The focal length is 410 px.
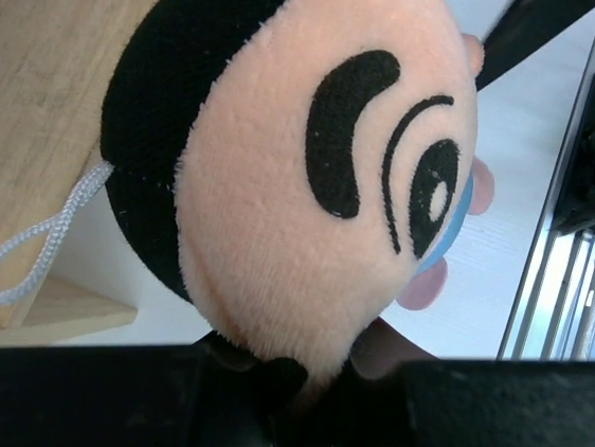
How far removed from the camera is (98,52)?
9.24 inches

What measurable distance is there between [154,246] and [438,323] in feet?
1.321

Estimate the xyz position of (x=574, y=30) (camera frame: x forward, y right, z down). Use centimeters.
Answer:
(50.1, 34.4, -24.0)

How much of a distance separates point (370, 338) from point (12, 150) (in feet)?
0.748

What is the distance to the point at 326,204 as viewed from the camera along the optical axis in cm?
7.7

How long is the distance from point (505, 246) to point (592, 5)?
0.329 m

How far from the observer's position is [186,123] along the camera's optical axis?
0.079 metres

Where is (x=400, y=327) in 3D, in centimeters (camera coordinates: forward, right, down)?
(43.1, 10.8, 10.9)

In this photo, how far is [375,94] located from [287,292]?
0.133ft

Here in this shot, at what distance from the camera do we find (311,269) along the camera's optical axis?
0.076 m

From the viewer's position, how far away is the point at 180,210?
0.265 ft

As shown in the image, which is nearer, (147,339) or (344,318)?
(344,318)

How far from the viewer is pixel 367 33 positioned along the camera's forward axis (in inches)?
3.04

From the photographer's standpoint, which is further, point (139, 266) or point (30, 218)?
point (139, 266)

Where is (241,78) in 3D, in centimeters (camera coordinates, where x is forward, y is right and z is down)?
(7.5, -1.0, -2.6)

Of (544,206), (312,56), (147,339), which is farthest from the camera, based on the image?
(544,206)

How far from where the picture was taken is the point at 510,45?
155 millimetres

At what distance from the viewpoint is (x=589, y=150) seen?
1.505 ft

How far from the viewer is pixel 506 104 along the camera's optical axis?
47.9cm

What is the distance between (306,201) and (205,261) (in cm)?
2.2

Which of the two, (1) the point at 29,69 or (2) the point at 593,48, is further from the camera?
(2) the point at 593,48

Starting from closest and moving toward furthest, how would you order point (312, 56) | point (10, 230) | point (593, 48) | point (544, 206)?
1. point (312, 56)
2. point (10, 230)
3. point (544, 206)
4. point (593, 48)

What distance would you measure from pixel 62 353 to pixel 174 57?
0.202 ft
